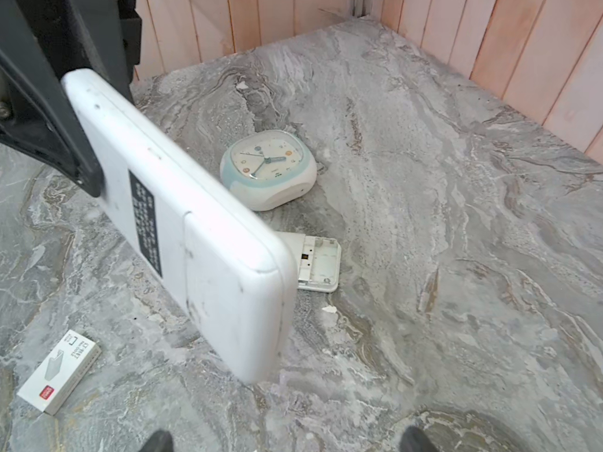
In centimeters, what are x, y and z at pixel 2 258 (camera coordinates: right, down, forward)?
(-31.6, 3.2, 39.4)

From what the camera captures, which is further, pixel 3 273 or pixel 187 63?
pixel 187 63

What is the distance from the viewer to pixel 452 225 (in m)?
0.41

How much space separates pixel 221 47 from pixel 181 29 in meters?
0.08

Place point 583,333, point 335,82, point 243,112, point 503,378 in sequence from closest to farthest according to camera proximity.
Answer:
point 503,378 → point 583,333 → point 243,112 → point 335,82

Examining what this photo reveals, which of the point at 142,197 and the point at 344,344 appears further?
the point at 344,344

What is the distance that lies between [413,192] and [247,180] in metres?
0.19

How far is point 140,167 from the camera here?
0.398 ft

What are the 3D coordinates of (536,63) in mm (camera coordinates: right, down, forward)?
(310, -202, 531)

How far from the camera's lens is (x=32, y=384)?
0.30m

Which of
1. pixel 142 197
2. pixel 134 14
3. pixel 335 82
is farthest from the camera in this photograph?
pixel 335 82

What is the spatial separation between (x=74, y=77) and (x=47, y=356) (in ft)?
0.83

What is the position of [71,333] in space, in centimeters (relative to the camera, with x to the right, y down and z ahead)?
(-19.7, 8.6, 32.3)

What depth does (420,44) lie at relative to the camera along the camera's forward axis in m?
0.70

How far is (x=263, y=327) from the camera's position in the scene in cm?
10.5

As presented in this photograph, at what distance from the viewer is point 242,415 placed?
29.6cm

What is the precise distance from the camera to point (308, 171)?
1.402ft

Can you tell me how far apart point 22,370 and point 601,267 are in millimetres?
529

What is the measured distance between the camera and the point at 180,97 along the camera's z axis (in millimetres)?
583

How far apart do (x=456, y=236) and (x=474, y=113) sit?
0.22 meters

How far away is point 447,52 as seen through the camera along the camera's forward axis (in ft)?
2.15

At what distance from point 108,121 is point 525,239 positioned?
40.0 centimetres

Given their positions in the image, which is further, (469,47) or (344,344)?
(469,47)
